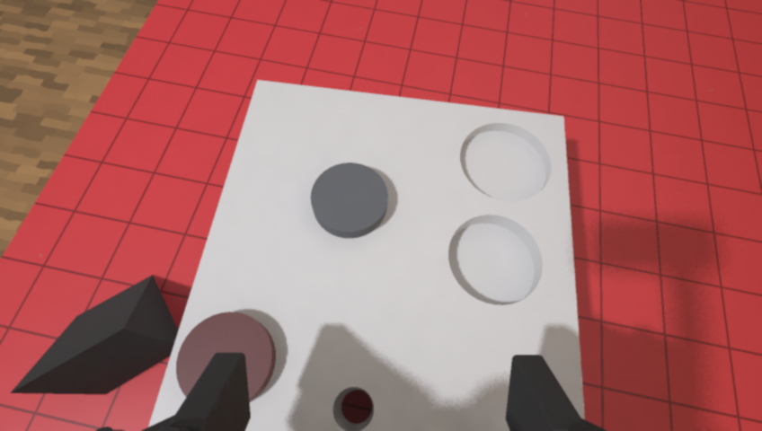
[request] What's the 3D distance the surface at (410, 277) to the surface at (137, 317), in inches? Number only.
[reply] 4.9
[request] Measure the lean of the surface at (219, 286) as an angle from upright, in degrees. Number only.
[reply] 90
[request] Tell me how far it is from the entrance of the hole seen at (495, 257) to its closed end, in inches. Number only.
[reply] 0.4
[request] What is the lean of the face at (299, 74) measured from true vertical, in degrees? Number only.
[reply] 90
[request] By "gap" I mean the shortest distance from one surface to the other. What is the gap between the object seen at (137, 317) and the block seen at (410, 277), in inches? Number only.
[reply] 0.8
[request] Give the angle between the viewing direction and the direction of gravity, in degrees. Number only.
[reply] 24
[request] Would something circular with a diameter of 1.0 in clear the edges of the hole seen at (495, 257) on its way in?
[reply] Yes.
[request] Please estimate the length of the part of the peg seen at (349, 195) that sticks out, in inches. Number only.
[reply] 0.3
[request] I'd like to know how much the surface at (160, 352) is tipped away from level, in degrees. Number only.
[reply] 90
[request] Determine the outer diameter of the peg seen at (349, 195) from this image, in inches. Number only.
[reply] 1.4
